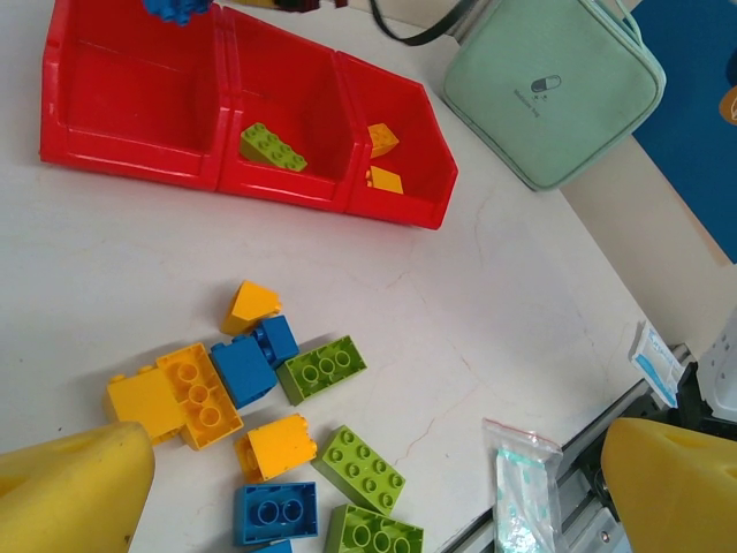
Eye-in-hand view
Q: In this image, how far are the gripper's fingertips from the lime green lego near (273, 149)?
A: 385 mm
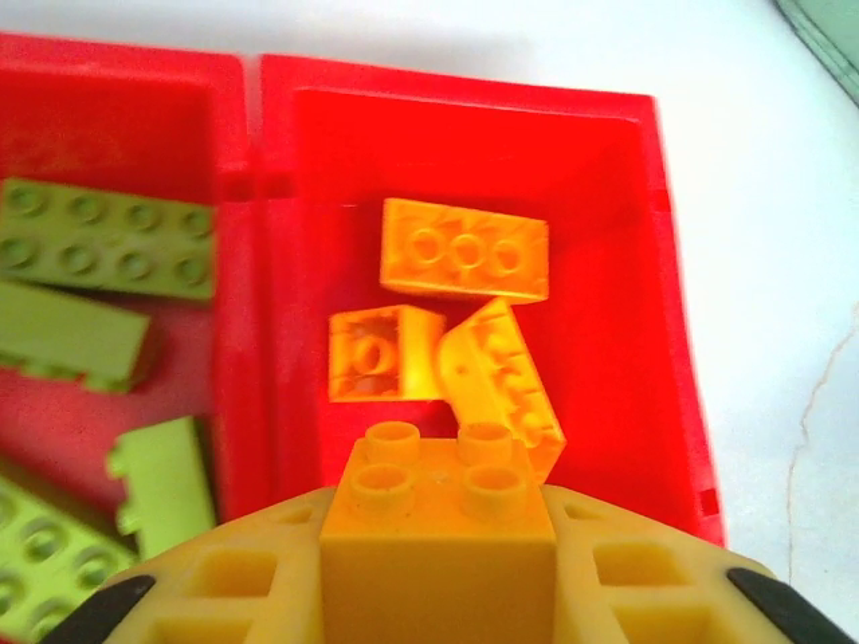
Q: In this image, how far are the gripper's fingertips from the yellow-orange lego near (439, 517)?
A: 23 mm
